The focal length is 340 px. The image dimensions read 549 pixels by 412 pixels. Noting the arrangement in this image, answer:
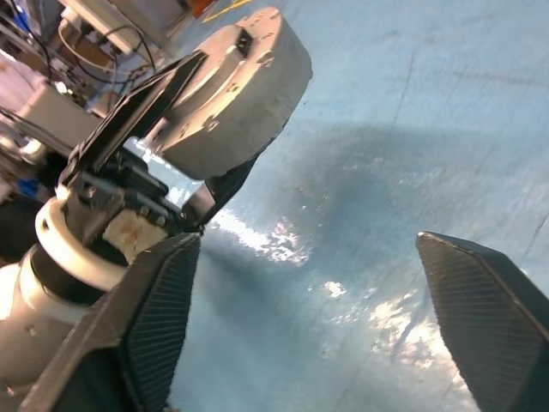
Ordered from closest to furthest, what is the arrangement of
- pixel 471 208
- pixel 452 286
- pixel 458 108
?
pixel 452 286 < pixel 471 208 < pixel 458 108

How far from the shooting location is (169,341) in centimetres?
8.0

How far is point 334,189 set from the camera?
0.795ft

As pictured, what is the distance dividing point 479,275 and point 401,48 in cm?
26.7

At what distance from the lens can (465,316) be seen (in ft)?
0.257

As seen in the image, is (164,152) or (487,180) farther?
(487,180)

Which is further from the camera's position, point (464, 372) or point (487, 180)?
point (487, 180)

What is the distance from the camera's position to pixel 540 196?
0.150 metres

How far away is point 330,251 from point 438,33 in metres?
0.196

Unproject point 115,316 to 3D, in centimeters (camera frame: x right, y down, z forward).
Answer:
(-2.8, 2.0, 6.1)

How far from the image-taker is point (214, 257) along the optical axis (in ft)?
0.938

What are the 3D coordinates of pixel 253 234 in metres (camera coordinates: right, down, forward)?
(-0.013, 0.021, 0.272)

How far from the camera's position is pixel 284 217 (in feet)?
0.849

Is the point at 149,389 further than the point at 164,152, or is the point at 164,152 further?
the point at 164,152

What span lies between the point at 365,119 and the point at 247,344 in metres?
0.186

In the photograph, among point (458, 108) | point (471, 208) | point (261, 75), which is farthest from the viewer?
point (458, 108)

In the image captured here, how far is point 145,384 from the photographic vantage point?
0.213 feet

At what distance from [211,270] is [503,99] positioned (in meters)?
0.232

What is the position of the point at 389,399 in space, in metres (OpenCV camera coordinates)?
(0.052, 0.083, 0.146)

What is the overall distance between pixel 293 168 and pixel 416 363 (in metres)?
0.180

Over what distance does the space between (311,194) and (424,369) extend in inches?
5.54

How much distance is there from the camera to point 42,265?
0.515ft

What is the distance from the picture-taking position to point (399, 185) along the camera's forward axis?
0.207 meters
